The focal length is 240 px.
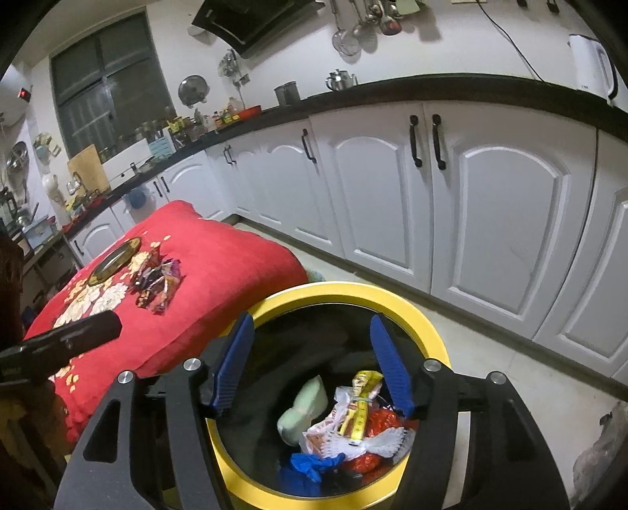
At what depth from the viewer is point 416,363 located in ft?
0.258

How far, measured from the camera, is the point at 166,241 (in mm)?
438

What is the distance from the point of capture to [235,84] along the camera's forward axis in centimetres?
167.7

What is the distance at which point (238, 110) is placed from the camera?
5.547ft

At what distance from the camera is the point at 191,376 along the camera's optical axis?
69 mm

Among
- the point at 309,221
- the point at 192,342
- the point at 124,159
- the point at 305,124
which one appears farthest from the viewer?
the point at 124,159

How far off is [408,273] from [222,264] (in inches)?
24.56

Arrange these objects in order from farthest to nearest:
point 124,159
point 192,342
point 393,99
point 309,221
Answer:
point 124,159
point 309,221
point 393,99
point 192,342

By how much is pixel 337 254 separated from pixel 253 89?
1.562 meters

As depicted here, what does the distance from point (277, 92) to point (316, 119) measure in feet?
2.299

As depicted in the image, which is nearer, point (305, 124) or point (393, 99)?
point (393, 99)

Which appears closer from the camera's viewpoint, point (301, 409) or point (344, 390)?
point (301, 409)

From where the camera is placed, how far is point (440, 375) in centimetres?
6.7

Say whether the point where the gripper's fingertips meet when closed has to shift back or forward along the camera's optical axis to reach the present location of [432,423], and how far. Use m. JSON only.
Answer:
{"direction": "back", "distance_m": 0.080}

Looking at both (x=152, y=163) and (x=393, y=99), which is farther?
(x=152, y=163)

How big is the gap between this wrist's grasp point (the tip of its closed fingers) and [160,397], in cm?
8.8

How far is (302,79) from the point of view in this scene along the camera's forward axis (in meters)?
1.190

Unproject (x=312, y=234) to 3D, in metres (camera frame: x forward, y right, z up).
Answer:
(1.104, 0.001, 0.107)

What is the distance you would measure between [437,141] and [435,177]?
10.1 centimetres

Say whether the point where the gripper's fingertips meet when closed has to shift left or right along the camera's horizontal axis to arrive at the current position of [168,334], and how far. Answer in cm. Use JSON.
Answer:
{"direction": "left", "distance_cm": 16.8}

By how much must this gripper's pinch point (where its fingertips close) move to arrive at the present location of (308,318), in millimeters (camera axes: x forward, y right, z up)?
(189, -6, -46)

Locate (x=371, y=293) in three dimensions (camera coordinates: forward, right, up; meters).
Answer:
(0.273, 0.069, -0.041)

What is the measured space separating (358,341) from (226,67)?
7.830 feet

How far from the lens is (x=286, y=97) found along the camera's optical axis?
1.081 metres

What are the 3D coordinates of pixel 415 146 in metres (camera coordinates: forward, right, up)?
(0.461, 0.228, 0.247)

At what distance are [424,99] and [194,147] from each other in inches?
63.99

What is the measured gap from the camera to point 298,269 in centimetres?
34.0
